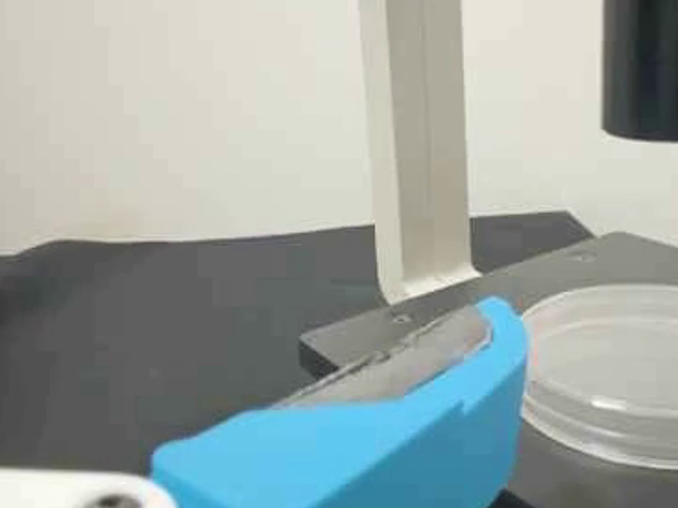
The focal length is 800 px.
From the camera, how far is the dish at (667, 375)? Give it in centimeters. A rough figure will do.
24 centimeters.

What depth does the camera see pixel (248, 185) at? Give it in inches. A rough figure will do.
38 inches.

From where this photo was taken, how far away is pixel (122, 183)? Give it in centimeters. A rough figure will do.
99 centimeters.

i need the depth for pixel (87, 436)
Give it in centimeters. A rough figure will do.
60 centimeters.

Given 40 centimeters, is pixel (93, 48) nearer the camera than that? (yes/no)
No.

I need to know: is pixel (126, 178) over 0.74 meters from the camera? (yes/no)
Yes.

